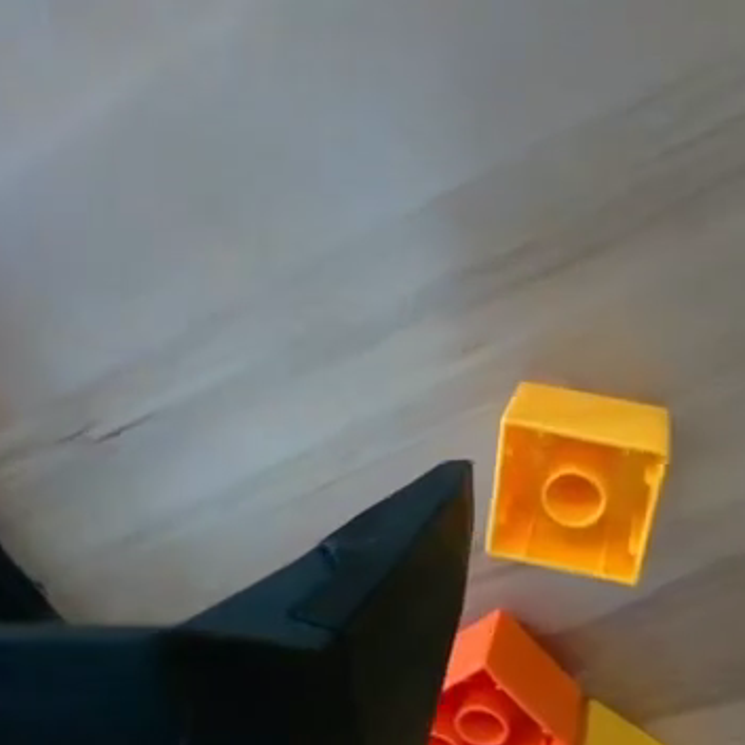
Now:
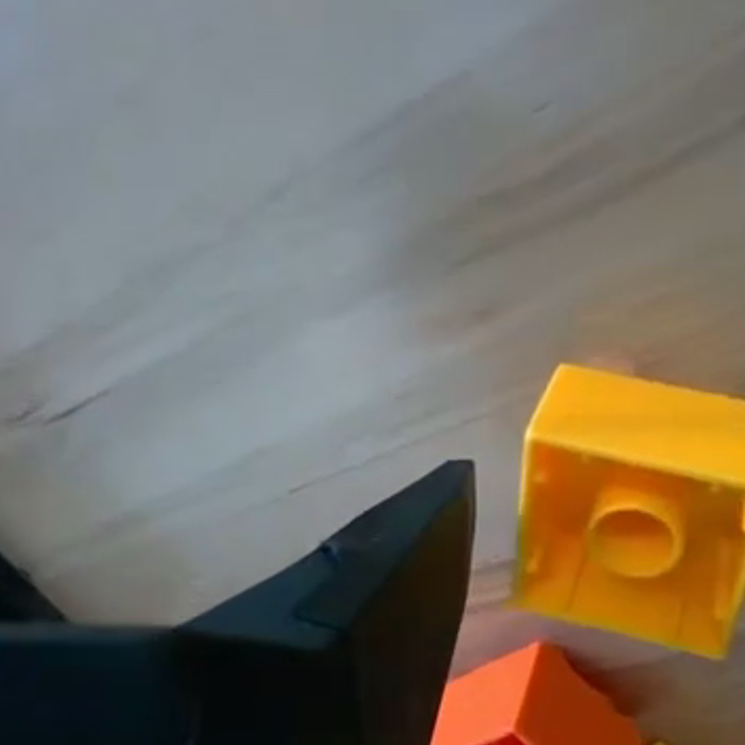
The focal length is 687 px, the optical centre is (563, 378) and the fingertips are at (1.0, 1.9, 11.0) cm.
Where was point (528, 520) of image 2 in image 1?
[501, 485]
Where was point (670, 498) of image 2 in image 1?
[598, 464]
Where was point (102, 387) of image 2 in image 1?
[153, 410]
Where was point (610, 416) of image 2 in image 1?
[557, 411]
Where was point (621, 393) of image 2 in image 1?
[563, 398]
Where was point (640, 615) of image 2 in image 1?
[577, 554]
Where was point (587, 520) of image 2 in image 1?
[542, 484]
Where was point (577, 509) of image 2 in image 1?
[534, 475]
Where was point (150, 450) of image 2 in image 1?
[185, 462]
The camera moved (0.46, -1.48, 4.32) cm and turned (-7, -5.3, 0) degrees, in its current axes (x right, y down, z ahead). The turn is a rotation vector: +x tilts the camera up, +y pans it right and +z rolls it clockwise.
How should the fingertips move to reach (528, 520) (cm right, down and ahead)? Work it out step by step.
Match in image 1: (501, 485)
Lens distortion: small
Without the rotation = (501, 485) rotated by (7, 5.3, 0) degrees = (565, 400)
Disparity in y = 400 − 520 = -120 px
Pixels from centre = 400 − 378 = 22 px
Depth = (focal length × move down − pixels from centre × move ahead) / disparity = (687 × (-1.48) − 22 × 4.32) / (-120) = (-1016.76 − 95.04) / (-120) = -1111.8 / (-120) = 9.3 cm
Right of the camera = (x − centre x) × depth / focal length = (528 − 563) × 9.3 / 687 = -0.5 cm
Down from the camera = (y − centre y) × depth / focal length = (520 − 378) × 9.3 / 687 = 1.9 cm
From the fingertips = (right, down, depth) − fingertips = (-0.5, 1.9, 9.3) − (1.0, 1.9, 11.0) = (-1.5, 0.0, -1.7) cm
Between the fingers? yes
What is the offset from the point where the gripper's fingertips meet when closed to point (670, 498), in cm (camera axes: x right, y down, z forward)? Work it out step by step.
Match in image 1: (598, 464)
Lens distortion: small
Without the rotation = (598, 464) rotated by (7, 5.3, 0) degrees = (662, 380)
Disparity in y = 380 − 498 = -118 px
Pixels from centre = 380 − 378 = 2 px
Depth = (focal length × move down − pixels from centre × move ahead) / disparity = (687 × (-1.48) − 2 × 4.32) / (-118) = (-1016.76 − 8.64) / (-118) = -1025.4 / (-118) = 8.7 cm
Right of the camera = (x − centre x) × depth / focal length = (670 − 563) × 8.7 / 687 = 1.4 cm
Down from the camera = (y − centre y) × depth / focal length = (498 − 378) × 8.7 / 687 = 1.5 cm
From the fingertips = (right, down, depth) − fingertips = (1.4, 1.5, 8.7) − (1.0, 1.9, 11.0) = (0.4, -0.4, -2.3) cm
Between the fingers? maybe
